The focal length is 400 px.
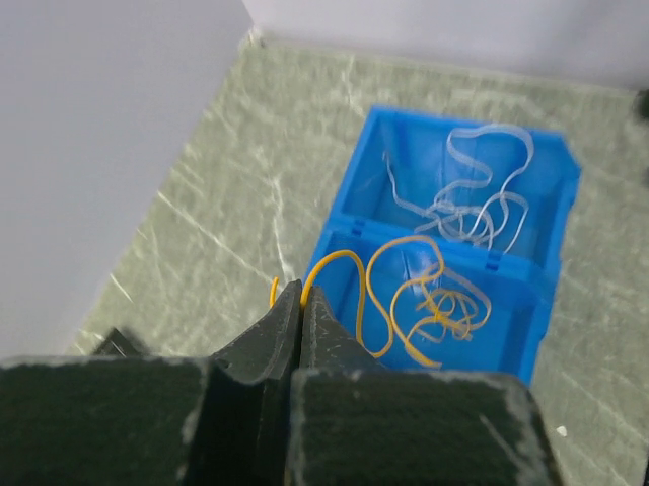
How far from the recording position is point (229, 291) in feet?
1.81

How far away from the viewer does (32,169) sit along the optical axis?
47.6 centimetres

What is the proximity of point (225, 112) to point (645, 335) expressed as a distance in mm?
653

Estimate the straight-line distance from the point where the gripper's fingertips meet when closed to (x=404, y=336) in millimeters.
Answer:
343

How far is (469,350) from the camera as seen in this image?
44.7 cm

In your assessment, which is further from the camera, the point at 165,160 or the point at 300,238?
the point at 165,160

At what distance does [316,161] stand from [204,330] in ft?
0.95

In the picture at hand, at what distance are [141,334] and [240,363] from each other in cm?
55.5

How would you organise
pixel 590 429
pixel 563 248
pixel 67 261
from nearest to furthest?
pixel 590 429 → pixel 563 248 → pixel 67 261

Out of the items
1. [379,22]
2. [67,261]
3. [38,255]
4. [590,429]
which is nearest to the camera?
[590,429]

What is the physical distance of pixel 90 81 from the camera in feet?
1.66

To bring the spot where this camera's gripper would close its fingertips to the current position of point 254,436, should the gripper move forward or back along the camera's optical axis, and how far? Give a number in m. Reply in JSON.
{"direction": "back", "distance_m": 0.094}

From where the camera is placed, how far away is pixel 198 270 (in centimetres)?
57.7

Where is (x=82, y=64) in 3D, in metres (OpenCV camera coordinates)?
(-0.300, -0.226, 0.489)

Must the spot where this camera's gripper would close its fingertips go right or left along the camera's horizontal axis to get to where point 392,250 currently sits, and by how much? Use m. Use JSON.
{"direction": "right", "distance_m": 0.080}

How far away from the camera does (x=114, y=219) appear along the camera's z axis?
0.60 meters

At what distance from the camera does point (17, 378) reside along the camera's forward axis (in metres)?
0.03

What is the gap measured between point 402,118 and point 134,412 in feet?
1.50

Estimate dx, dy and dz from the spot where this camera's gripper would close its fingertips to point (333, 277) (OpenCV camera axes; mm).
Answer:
(18, 20, 314)

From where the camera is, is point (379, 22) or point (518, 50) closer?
point (518, 50)

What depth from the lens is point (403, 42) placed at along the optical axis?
2.061ft

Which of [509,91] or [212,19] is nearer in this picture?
[509,91]

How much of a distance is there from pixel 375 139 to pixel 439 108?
0.534 ft

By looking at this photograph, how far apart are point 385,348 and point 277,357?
0.41 meters

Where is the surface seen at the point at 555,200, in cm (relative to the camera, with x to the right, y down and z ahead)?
(26.1, -5.0, 44.2)

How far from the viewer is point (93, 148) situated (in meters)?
0.54

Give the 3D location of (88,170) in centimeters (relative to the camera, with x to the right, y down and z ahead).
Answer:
(-32.0, -10.3, 53.8)
